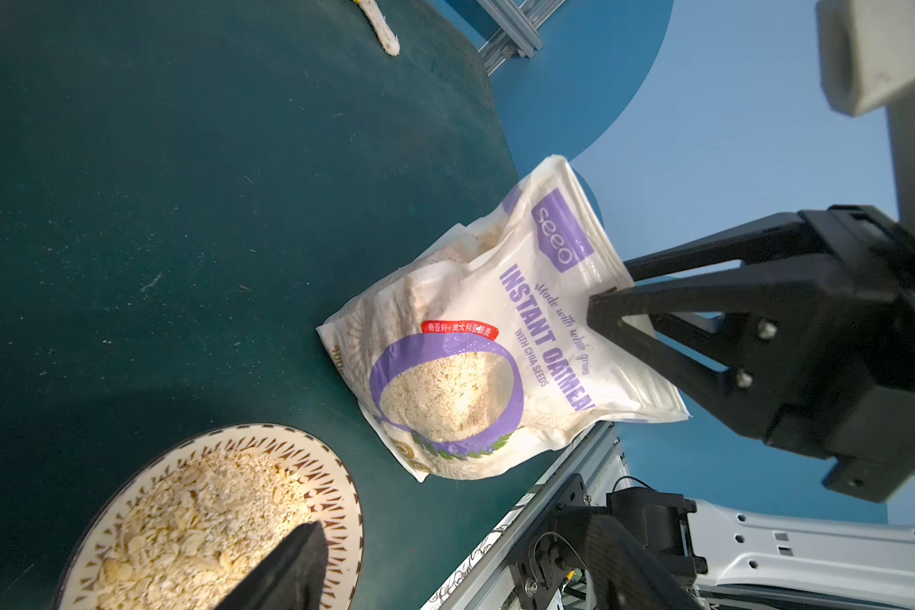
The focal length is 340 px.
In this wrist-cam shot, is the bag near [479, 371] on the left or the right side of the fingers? right
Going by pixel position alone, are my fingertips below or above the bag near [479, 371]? below
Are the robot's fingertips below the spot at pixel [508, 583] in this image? no
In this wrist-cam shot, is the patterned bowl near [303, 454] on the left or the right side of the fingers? left
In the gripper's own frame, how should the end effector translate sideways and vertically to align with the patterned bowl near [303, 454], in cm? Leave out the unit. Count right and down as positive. [-8.1, 4.9]
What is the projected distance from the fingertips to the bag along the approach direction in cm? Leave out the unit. 9.0
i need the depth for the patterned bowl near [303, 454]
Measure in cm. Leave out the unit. 17.9
